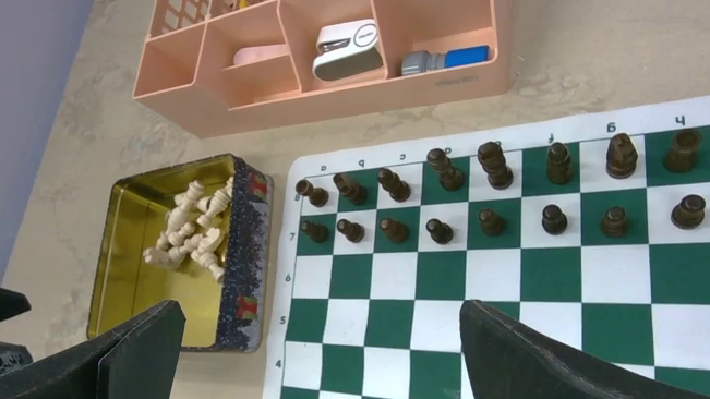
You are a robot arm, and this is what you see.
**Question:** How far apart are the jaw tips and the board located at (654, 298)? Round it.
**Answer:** 24 cm

